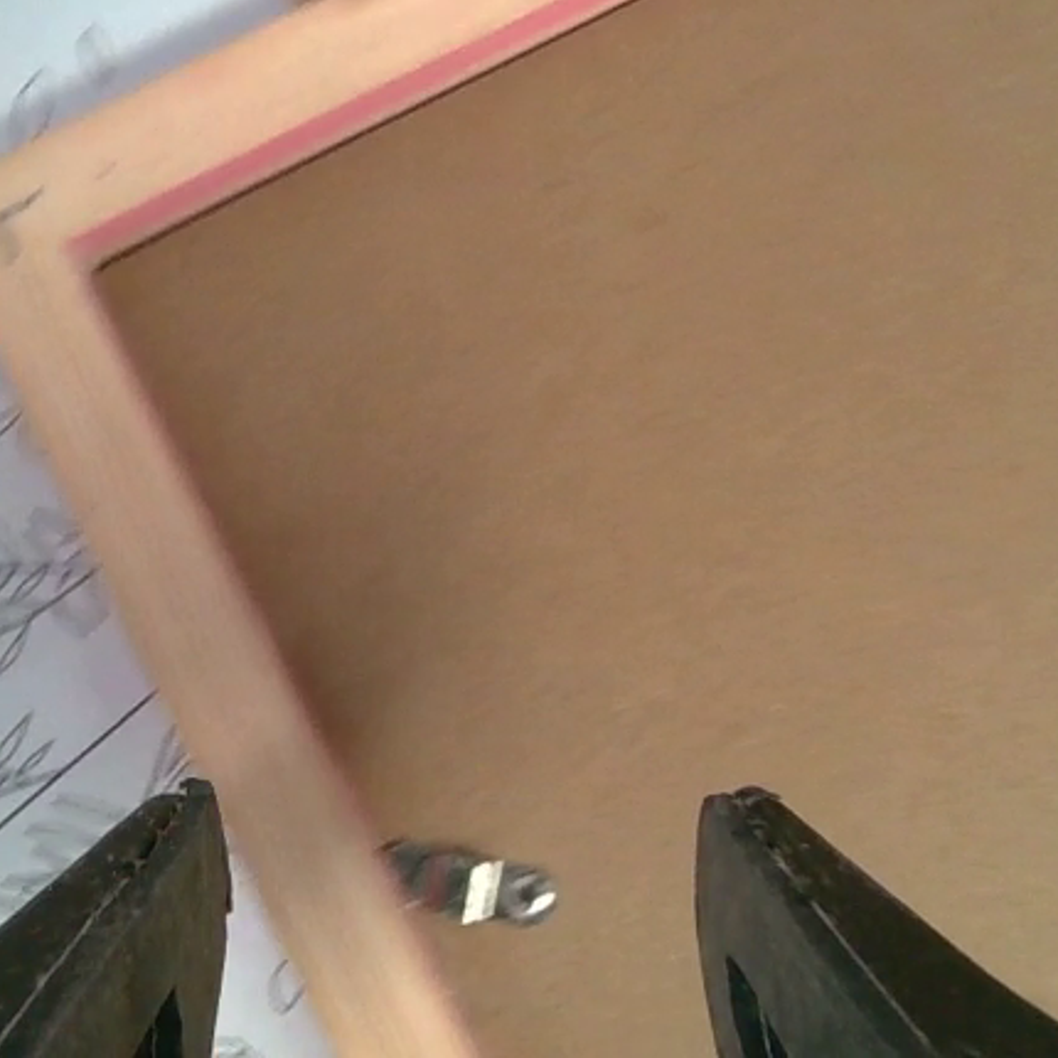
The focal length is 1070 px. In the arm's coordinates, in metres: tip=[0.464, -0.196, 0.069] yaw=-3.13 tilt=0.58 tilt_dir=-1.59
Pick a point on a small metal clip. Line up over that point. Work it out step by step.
Small metal clip: pixel (468, 886)
Going straight down, the gripper lands at: (455, 771)
Gap right in the image ~ 0.001 m
Gap up in the image ~ -0.014 m
Image right, in the arm's axes = (cos(yaw), sin(yaw)) = (cos(-3.13), sin(-3.13)) = (-1.000, -0.012)
Image up, in the arm's axes = (-sin(yaw), cos(yaw)) = (0.012, -1.000)
Move = gap right * image right + gap up * image up = 0.001 * (-1.000, -0.012) + (-0.014) * (0.012, -1.000) = (-0.001, 0.014) m
Goal = tip + move = (0.464, -0.196) + (-0.001, 0.014) = (0.463, -0.182) m
Distance to move = sqrt((-0.001)**2 + 0.014**2) = 0.014 m
Lined up before moving (within 0.02 m)? 0.014 < 0.02, so yes
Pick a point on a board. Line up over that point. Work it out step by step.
Board: pixel (808, 412)
Going straight down, the gripper lands at: (455, 771)
Gap right in the image ~ 0.050 m
Gap up in the image ~ 0.047 m
Image right, in the arm's axes = (cos(yaw), sin(yaw)) = (cos(-3.13), sin(-3.13)) = (-1.000, -0.012)
Image up, in the arm's axes = (-sin(yaw), cos(yaw)) = (0.012, -1.000)
Move = gap right * image right + gap up * image up = 0.050 * (-1.000, -0.012) + 0.047 * (0.012, -1.000) = (-0.049, -0.048) m
Goal = tip + move = (0.464, -0.196) + (-0.049, -0.048) = (0.415, -0.244) m
Distance to move = sqrt((-0.049)**2 + (-0.048)**2) = 0.069 m
Lined up before moving (within 0.02 m)? 0.069 >= 0.02, so no
